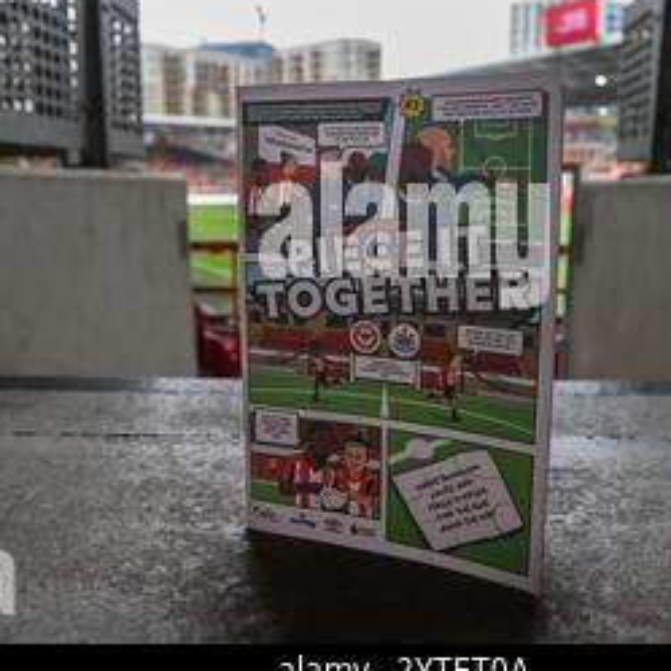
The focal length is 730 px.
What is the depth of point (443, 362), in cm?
35.5
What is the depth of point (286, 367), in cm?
37.9
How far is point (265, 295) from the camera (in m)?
0.377
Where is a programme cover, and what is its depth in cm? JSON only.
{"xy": [402, 313], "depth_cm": 35.8}
